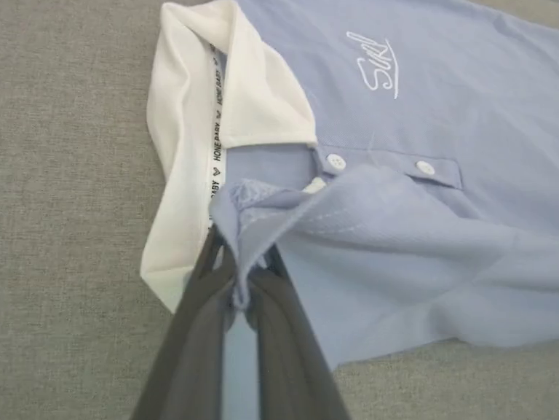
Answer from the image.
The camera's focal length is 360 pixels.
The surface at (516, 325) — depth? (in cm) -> 24.8 cm
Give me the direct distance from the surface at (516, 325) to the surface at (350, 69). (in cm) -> 20.8 cm
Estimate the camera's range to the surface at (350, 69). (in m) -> 0.278 m
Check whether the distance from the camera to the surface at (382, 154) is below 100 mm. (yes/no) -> no
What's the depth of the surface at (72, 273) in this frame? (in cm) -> 17.3 cm
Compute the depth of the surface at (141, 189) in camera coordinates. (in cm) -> 19.7 cm
